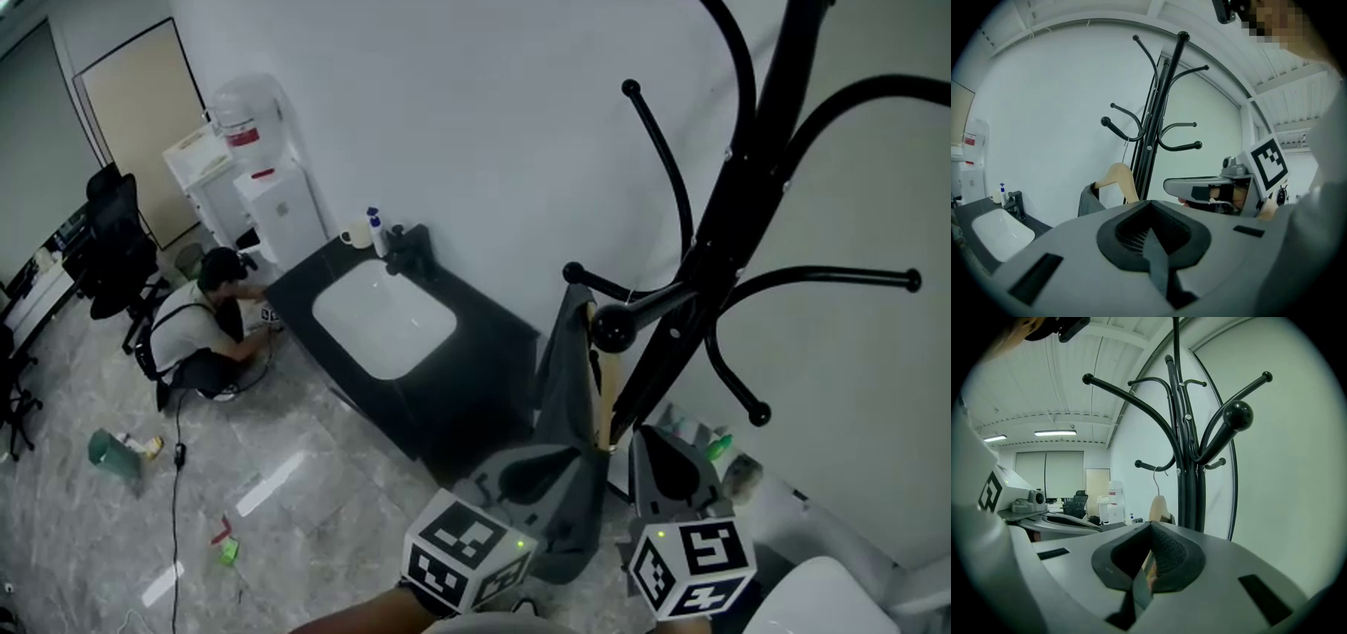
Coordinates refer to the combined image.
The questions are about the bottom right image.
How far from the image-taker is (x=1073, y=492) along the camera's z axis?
9.856ft

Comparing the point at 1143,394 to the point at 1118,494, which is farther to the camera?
the point at 1118,494

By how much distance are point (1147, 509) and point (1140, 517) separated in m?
0.22

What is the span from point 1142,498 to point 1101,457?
3259 millimetres

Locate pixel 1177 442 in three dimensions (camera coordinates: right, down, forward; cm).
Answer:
(4.8, -5.7, 15.4)

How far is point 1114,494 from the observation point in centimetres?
162.0

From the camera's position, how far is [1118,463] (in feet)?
6.91

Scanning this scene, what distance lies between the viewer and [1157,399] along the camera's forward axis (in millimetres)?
718

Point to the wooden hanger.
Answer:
(1158, 505)

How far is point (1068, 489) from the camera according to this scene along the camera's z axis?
9.545 ft

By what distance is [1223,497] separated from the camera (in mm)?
334

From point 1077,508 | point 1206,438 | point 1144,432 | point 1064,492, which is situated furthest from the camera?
point 1064,492

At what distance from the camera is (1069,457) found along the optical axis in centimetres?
295.8

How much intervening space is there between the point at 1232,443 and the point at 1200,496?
47.9 centimetres

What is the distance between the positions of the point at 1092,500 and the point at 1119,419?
2.71 meters

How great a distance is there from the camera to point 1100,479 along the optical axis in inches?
123.91

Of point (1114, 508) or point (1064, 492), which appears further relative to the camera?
point (1064, 492)

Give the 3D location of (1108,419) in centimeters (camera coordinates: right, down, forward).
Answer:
(-105.7, -144.7, 207.1)
